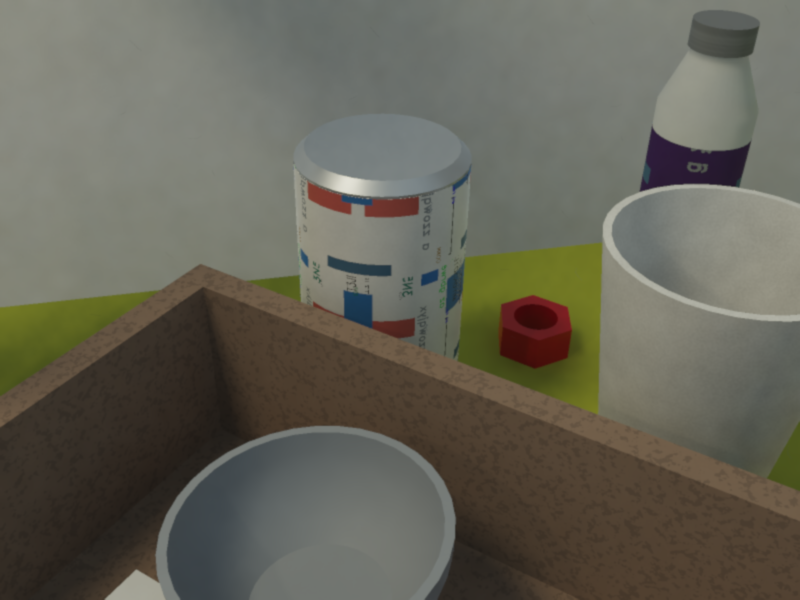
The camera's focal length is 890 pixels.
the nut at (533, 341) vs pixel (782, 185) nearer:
the nut at (533, 341)
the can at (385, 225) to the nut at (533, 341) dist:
0.13 m
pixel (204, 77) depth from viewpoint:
0.70 m
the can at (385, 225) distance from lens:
0.31 m
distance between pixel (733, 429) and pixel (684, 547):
0.05 m
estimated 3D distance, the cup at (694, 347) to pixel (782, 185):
0.69 m
